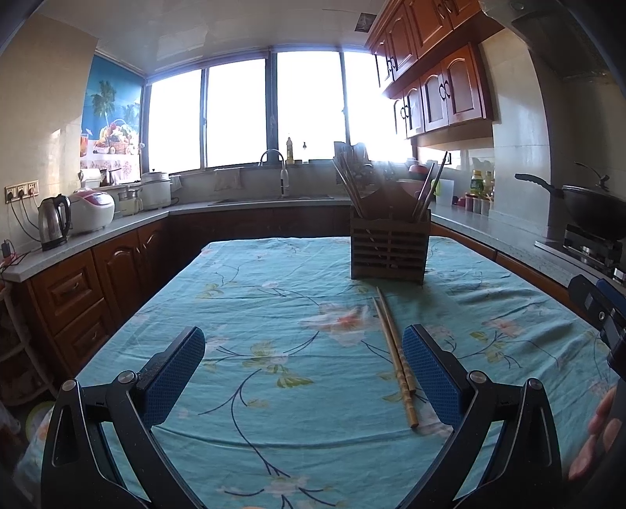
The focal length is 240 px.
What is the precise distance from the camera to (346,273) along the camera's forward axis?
1.555 feet

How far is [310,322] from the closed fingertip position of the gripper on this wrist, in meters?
0.193

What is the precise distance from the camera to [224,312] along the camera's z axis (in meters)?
0.342

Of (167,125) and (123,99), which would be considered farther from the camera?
(167,125)

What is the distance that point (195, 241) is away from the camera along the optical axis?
4.759 ft

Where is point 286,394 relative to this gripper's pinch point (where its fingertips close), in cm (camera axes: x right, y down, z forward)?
(-1.3, 9.2, 6.7)

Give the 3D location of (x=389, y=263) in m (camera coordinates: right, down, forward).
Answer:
(0.160, 0.012, 0.419)

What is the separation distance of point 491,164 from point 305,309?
139.1cm

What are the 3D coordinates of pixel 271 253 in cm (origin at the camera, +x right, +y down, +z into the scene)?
(-7.6, -1.0, 61.1)

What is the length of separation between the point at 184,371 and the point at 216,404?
135 mm

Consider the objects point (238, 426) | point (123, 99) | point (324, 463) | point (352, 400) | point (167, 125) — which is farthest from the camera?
point (167, 125)

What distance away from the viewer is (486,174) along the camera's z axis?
101.3cm

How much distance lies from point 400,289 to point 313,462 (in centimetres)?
32.5

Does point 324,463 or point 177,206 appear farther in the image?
point 177,206

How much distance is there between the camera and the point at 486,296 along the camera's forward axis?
12.90 inches

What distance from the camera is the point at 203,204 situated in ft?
5.265

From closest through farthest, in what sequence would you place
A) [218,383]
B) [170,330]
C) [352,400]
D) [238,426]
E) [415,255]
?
[238,426]
[352,400]
[218,383]
[170,330]
[415,255]

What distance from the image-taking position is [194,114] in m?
1.842

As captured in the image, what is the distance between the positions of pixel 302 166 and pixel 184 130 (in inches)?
48.19

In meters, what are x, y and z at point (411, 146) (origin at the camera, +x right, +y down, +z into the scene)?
(1.031, -1.034, 1.916)

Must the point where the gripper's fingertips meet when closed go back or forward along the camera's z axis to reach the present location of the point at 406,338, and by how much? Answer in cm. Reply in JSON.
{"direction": "back", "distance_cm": 2.7}

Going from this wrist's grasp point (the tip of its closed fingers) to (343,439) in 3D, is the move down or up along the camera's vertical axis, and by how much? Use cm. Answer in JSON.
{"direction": "down", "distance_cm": 10.7}

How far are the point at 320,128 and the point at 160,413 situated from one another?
220.9 centimetres

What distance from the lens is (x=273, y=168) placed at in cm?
183.0

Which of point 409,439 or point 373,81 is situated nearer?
point 409,439

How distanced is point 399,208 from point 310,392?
1.211 feet

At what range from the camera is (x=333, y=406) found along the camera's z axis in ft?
0.597
